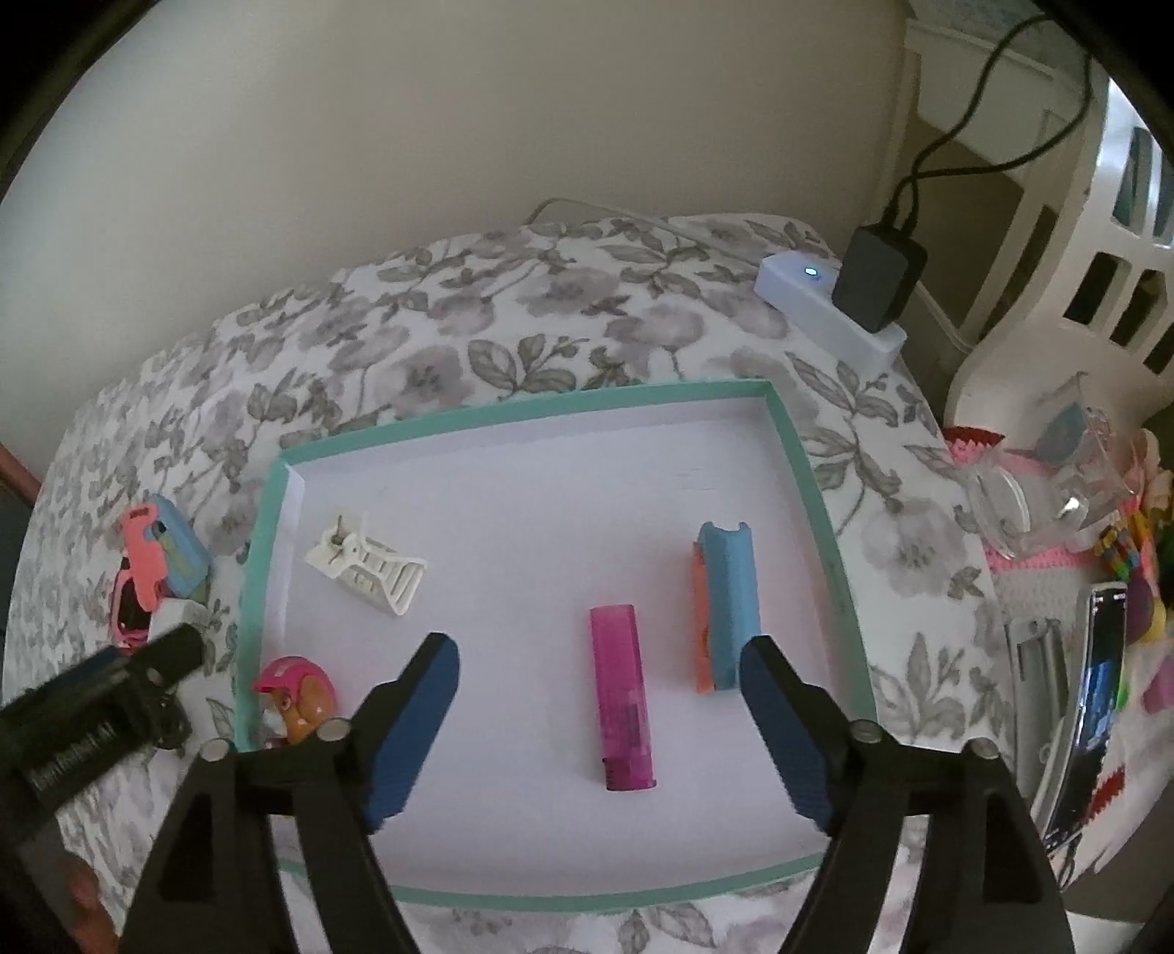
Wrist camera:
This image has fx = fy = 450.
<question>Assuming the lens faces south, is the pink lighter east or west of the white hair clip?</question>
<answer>west</answer>
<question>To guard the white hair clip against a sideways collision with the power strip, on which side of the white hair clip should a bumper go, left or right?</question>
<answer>right</answer>
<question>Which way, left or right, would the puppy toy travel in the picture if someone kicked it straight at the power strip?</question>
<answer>right</answer>
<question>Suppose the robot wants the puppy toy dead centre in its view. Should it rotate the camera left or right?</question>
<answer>left</answer>
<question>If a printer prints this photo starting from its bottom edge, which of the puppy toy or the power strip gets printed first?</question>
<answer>the puppy toy</answer>
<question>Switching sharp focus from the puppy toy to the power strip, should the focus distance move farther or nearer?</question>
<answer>farther</answer>
